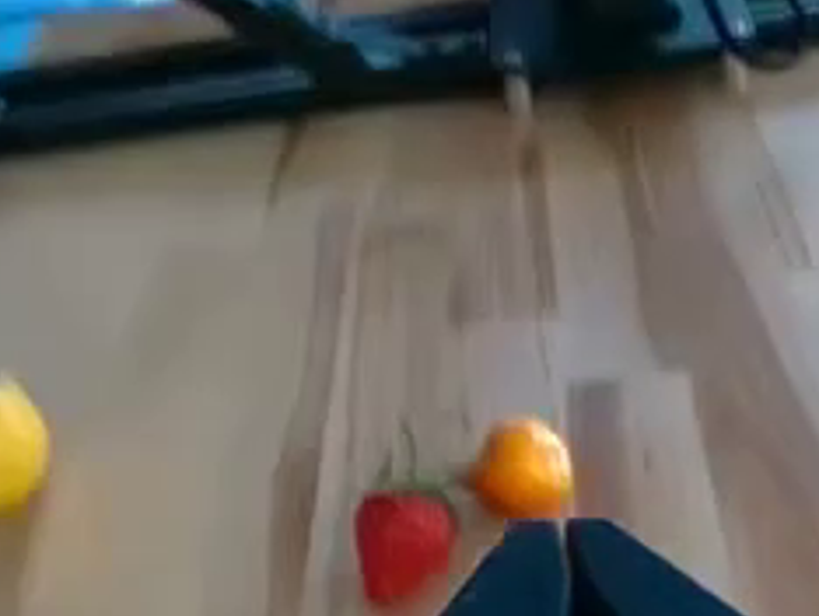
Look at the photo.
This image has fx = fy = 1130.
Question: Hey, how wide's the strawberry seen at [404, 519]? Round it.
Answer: Probably around 3 cm.

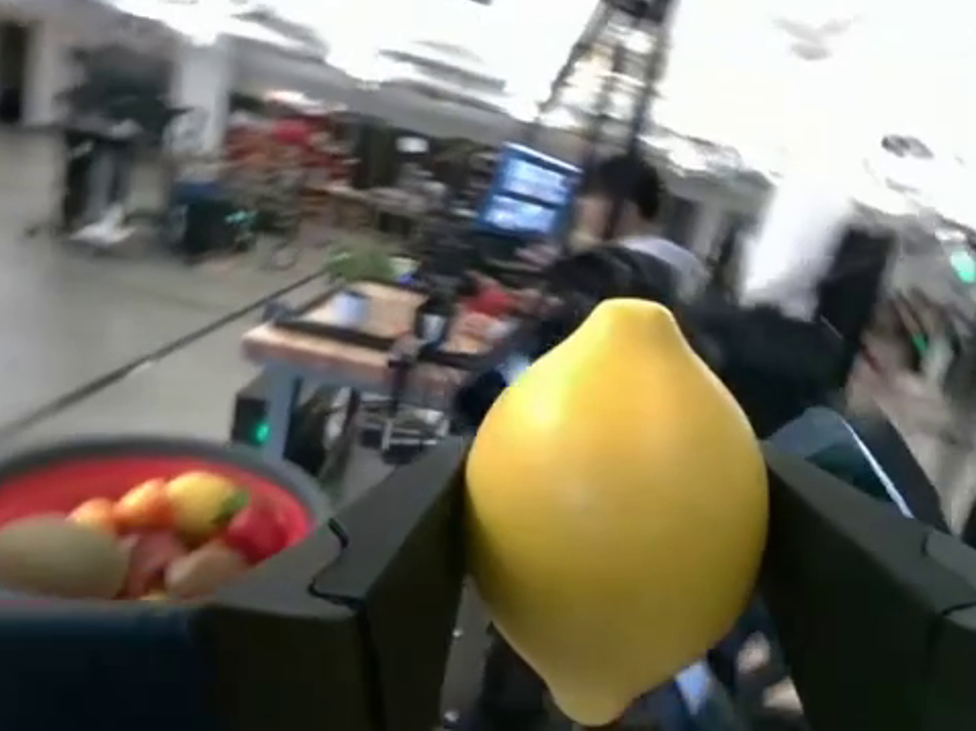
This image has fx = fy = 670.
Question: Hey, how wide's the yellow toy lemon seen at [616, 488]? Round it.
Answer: Probably around 4 cm.

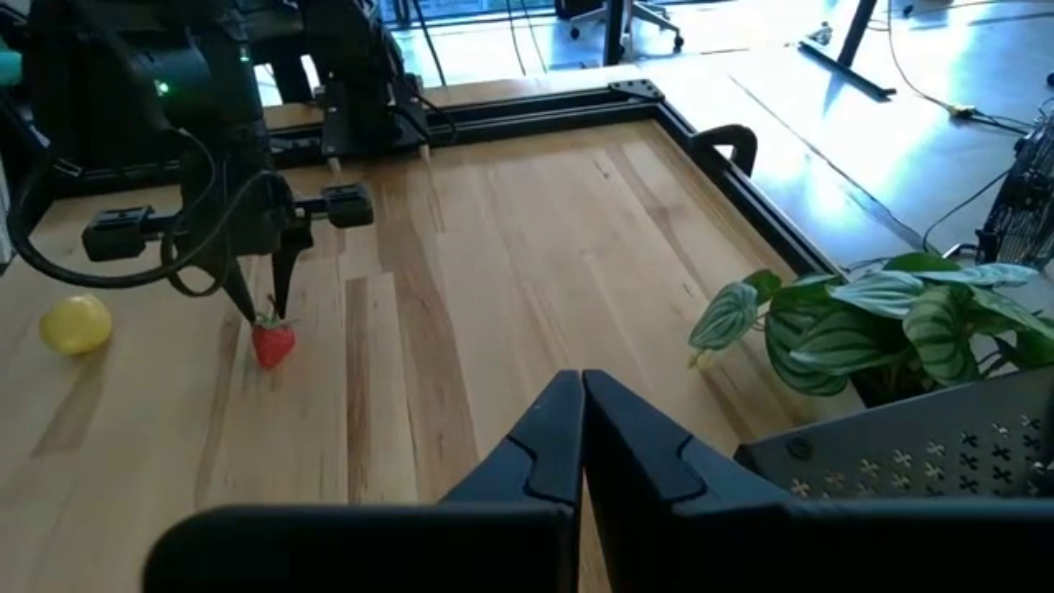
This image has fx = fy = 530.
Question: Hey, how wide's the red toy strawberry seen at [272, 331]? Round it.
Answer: Probably around 3 cm.

